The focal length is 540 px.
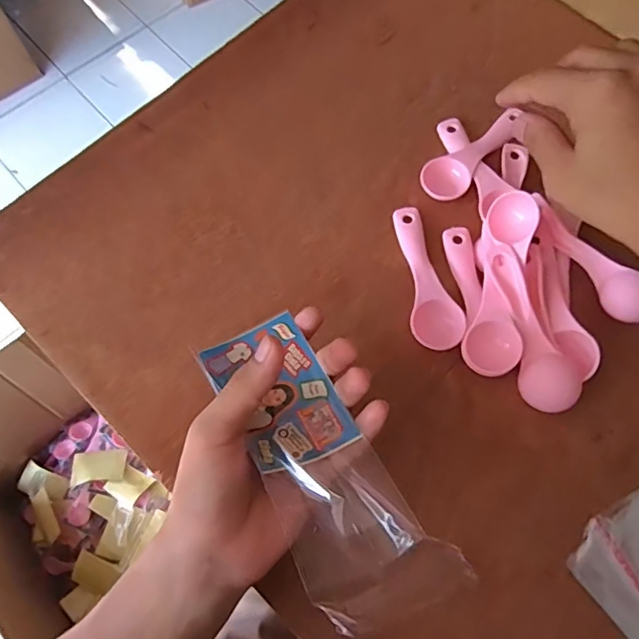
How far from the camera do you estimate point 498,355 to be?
361 mm

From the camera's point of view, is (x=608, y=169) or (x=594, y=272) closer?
(x=608, y=169)

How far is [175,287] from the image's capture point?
1.319ft

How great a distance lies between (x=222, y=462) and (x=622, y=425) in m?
0.269

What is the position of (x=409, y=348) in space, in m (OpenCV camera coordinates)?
(0.063, 0.020, 0.372)

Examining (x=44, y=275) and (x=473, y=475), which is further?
(x=44, y=275)

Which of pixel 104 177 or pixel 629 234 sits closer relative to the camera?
pixel 629 234

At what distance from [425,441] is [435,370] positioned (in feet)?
0.162

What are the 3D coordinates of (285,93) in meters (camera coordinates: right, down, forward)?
(-0.031, -0.202, 0.480)

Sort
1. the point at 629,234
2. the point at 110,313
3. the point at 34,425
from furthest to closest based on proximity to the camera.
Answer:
the point at 34,425, the point at 110,313, the point at 629,234

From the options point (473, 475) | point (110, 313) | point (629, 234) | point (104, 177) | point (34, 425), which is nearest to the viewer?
point (629, 234)

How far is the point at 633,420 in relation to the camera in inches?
14.18

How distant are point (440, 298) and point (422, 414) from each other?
82 mm

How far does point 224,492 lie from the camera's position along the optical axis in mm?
262

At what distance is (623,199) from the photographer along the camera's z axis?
0.269 metres

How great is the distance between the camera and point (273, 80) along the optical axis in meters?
0.484

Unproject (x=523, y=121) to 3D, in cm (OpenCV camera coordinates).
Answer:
(12.8, -12.4, 33.5)

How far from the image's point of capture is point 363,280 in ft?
1.306

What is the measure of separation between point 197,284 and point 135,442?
4.77 inches

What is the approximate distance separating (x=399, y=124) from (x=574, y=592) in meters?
0.367

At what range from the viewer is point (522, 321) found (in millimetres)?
361

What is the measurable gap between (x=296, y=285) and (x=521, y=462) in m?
0.198

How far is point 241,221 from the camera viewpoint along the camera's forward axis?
42.2 cm
